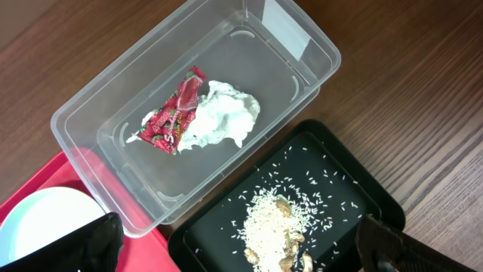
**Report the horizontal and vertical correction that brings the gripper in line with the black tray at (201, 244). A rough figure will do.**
left 55 millimetres and down 219 millimetres

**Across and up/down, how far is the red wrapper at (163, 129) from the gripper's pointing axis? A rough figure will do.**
left 106 millimetres and down 61 millimetres

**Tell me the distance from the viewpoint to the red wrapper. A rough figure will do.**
336 millimetres

